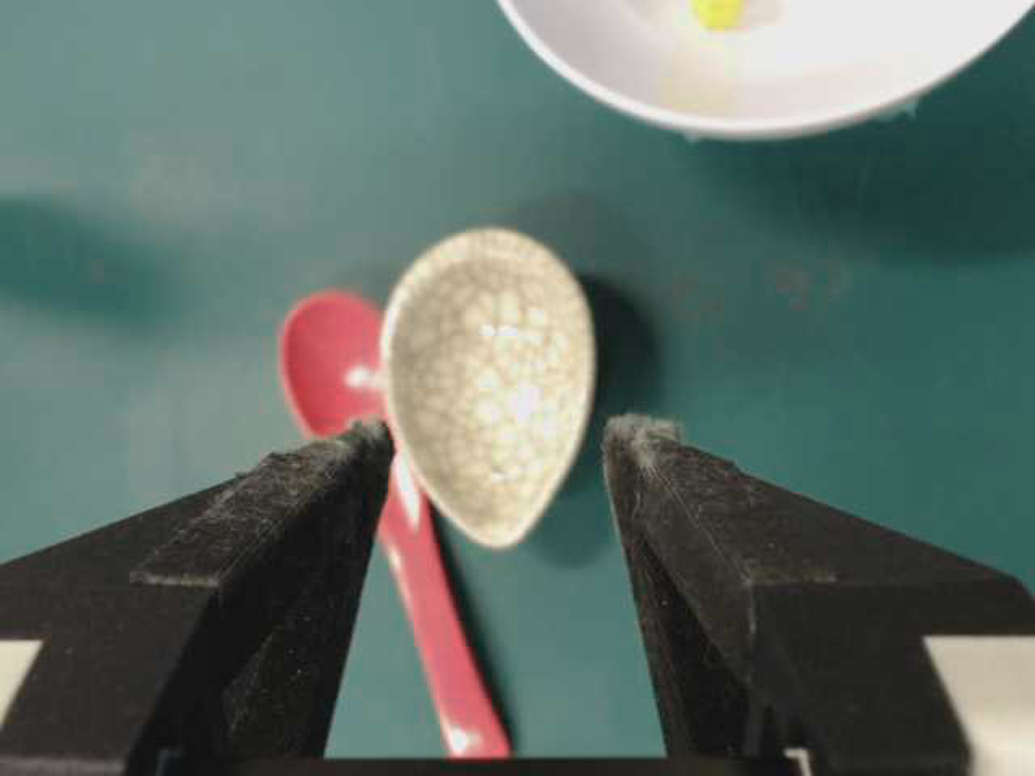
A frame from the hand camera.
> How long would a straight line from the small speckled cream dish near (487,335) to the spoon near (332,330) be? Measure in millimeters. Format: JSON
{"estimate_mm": 51}
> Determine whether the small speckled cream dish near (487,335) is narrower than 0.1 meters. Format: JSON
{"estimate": true}
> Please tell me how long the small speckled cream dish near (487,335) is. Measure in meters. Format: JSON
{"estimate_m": 0.087}
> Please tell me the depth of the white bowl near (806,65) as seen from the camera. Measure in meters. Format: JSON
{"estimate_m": 0.291}
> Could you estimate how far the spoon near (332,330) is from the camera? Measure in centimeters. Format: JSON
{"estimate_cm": 32.4}
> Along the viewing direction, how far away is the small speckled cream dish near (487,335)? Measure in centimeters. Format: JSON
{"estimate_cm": 30.9}
